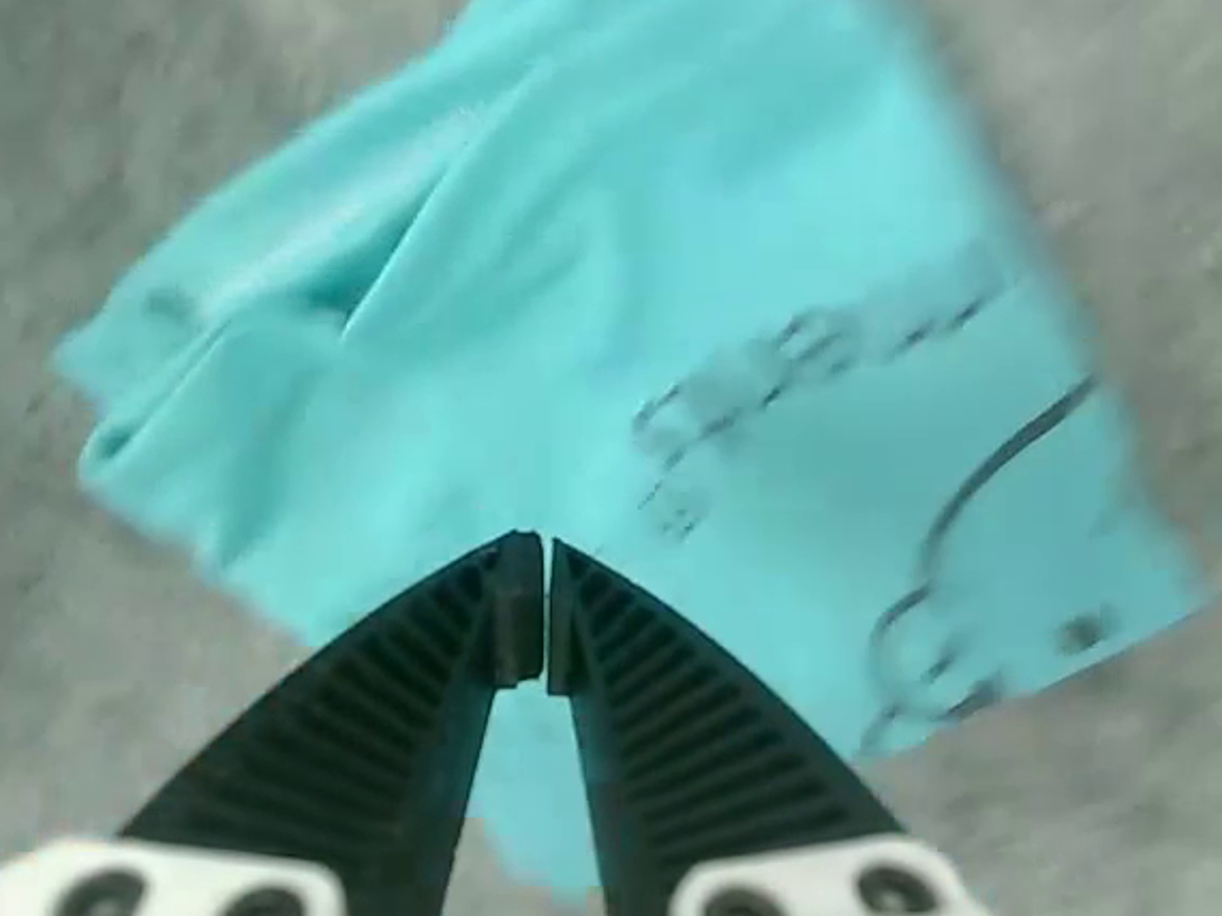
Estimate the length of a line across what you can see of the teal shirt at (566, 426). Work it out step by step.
Real span ≈ 16.6 cm
Edges: (253, 605), (1000, 179)
Span in pixels = √((1000 − 253)² + (605 − 179)²) = 860 px
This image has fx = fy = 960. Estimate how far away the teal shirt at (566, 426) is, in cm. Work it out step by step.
Distance from the camera = focal length × real span ÷ span in pixels = 960 × 16.6 ÷ 860 = 18.5 cm
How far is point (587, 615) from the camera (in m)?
0.117
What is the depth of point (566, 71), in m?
0.160
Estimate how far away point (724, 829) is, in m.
0.083
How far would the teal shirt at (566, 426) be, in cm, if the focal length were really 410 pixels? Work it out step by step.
Distance from the camera = focal length × real span ÷ span in pixels = 410 × 16.6 ÷ 860 = 7.9 cm
